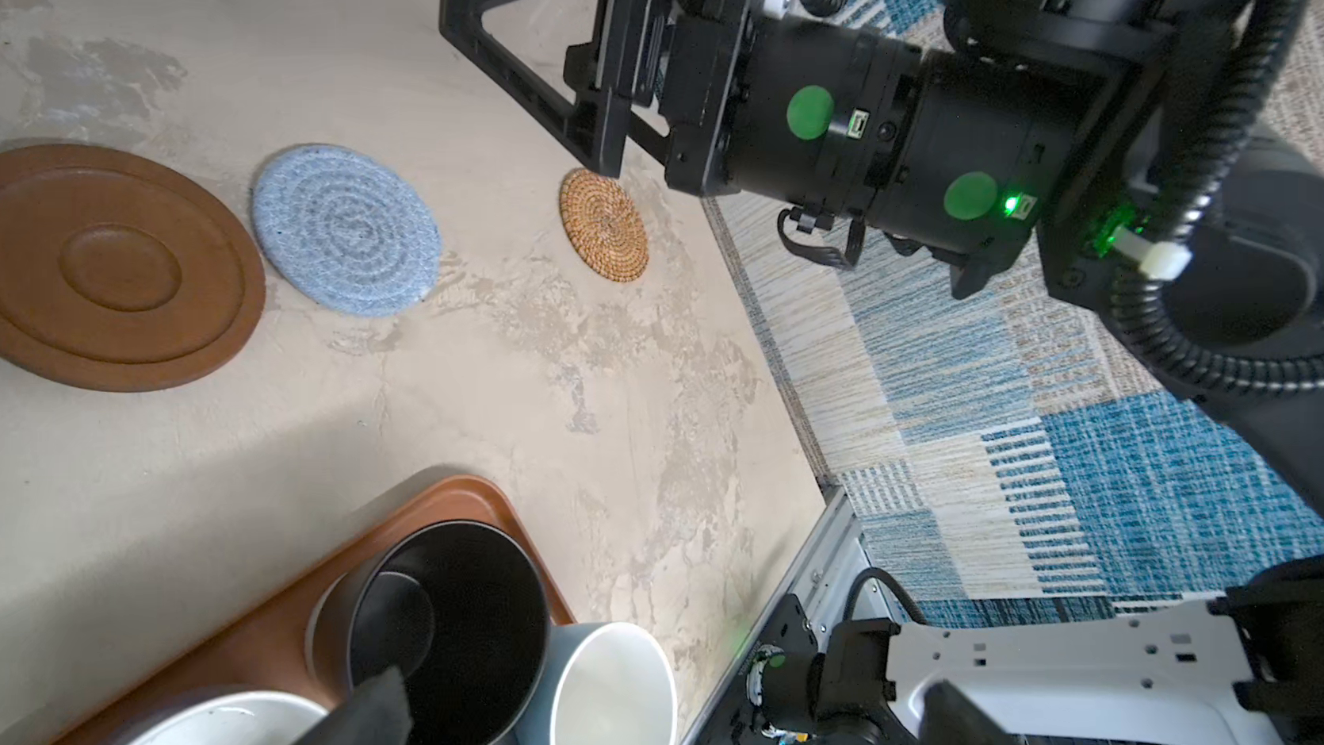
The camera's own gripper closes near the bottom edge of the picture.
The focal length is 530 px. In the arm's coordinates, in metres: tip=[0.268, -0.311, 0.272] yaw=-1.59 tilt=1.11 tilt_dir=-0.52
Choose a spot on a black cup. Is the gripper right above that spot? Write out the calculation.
Black cup: at (438, 610)
Where the gripper would land: (289, 689)
Gap right in the picture ≈ 0.061 m
Gap up in the picture ≈ 0.037 m
Picture right, in the arm's axes = (cos(yaw), sin(yaw)) = (cos(-1.59), sin(-1.59)) = (-0.019, -1.000)
Picture up, in the arm's axes = (-sin(yaw), cos(yaw)) = (1.000, -0.019)
Move = gap right × picture right + gap up × picture up = 0.061 × (-0.019, -1.000) + 0.037 × (1.000, -0.019) = (0.036, -0.062) m
Target = tip + move = (0.268, -0.311) + (0.036, -0.062) = (0.304, -0.373) m
Distance to move = √(0.036² + (-0.062)²) = 0.072 m
Lined up (within 0.02 m)? 0.072 ≥ 0.02, so no
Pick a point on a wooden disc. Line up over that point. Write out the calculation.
Wooden disc: at (95, 266)
Where the gripper would land: (289, 689)
Gap right in the picture ≈ -0.120 m
Gap up in the picture ≈ 0.166 m
Picture right, in the arm's axes = (cos(yaw), sin(yaw)) = (cos(-1.59), sin(-1.59)) = (-0.019, -1.000)
Picture up, in the arm's axes = (-sin(yaw), cos(yaw)) = (1.000, -0.019)
Move = gap right × picture right + gap up × picture up = -0.120 × (-0.019, -1.000) + 0.166 × (1.000, -0.019) = (0.168, 0.117) m
Target = tip + move = (0.268, -0.311) + (0.168, 0.117) = (0.436, -0.194) m
Distance to move = √(0.168² + 0.117²) = 0.205 m
Lined up before moving (within 0.02 m)? 0.205 ≥ 0.02, so no
